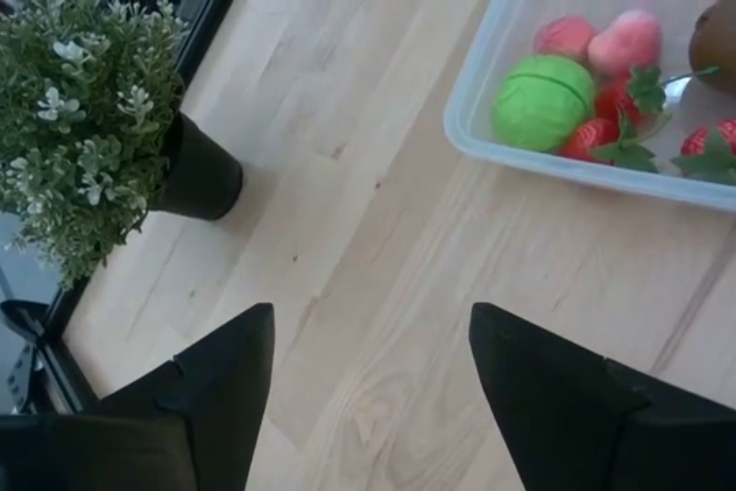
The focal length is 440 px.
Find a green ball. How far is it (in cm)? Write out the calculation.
Location: (540, 101)
Endpoints: (503, 81), (578, 125)
Apparent size = √((578 - 503)² + (125 - 81)²) = 87 px
Real size ≈ 4.5 cm
Depth = focal length · real size / apparent size = 440 · 4.5 / 87 = 22.8 cm
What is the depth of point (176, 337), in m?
0.395
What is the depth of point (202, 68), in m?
0.490
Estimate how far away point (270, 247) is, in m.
0.360
